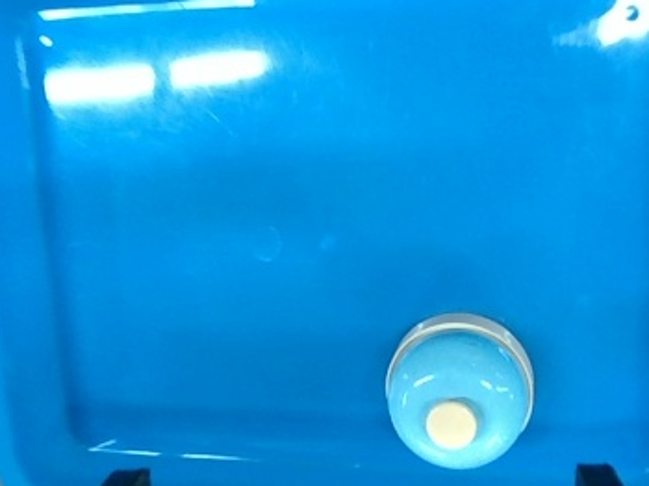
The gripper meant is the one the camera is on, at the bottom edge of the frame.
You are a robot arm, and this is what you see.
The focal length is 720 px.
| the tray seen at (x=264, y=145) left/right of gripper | left |
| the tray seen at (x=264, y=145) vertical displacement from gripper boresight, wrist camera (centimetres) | up 7.3 |
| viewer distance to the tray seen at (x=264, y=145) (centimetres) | 31.9 |
